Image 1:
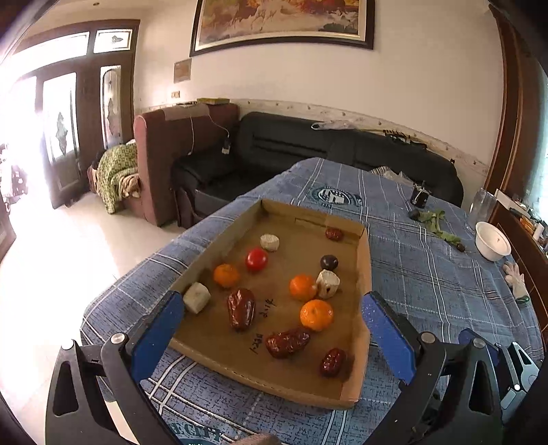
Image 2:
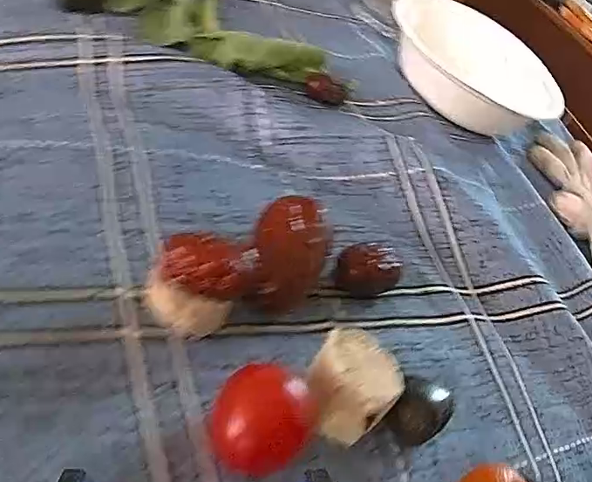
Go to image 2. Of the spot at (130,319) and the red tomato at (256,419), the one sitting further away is the spot at (130,319).
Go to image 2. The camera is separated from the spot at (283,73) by 0.32 meters.
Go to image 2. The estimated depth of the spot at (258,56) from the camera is 0.30 meters.
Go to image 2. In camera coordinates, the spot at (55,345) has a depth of 0.15 meters.
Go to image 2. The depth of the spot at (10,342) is 0.14 meters.
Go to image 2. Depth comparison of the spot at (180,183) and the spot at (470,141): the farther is the spot at (470,141).
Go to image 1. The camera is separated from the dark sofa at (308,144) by 1.41 meters.
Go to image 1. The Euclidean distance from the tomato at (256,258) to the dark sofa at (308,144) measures 1.34 meters.
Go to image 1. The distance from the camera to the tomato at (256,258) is 0.27 meters.
